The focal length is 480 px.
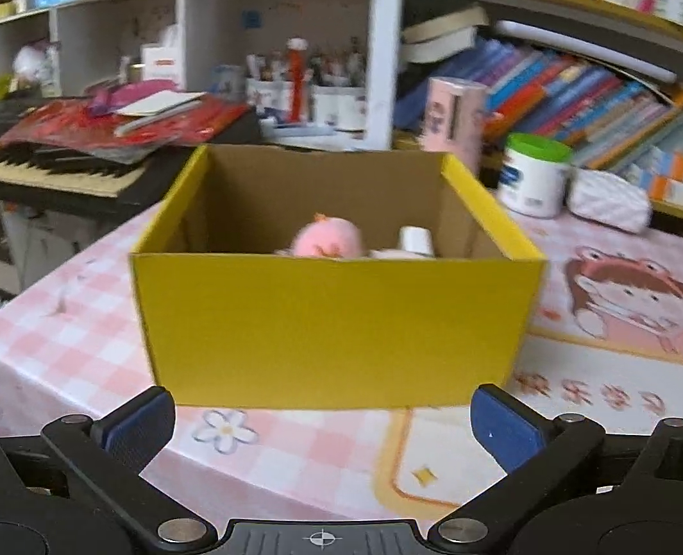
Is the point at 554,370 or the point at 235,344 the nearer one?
the point at 235,344

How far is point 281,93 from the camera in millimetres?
934

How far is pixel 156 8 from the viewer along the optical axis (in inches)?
40.66

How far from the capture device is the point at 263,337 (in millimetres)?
278

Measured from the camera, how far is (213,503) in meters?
0.280

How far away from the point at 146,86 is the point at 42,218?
1.945 ft

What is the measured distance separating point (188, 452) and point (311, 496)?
0.082 meters

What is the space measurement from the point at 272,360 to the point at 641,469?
23.9 centimetres

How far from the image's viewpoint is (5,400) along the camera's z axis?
13.55 inches

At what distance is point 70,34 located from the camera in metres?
0.929

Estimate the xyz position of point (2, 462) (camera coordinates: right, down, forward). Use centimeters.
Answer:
(-6.1, 3.4, 6.6)

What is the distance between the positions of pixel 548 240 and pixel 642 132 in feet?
1.063

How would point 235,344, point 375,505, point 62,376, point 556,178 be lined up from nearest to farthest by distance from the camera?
point 375,505 → point 235,344 → point 62,376 → point 556,178

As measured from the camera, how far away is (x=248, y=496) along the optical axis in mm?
264

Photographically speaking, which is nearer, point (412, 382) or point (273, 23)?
point (412, 382)

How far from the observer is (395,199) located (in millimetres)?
462

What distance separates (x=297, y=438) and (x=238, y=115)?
616mm

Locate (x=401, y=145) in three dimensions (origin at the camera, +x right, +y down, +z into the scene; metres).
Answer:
(0.098, -0.214, 0.758)

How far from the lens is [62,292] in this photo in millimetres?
405

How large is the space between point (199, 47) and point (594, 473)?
100.1 centimetres

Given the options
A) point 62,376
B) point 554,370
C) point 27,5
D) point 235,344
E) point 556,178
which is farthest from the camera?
point 27,5

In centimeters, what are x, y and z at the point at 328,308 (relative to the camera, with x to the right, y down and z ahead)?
(-0.7, 1.7, 26.8)
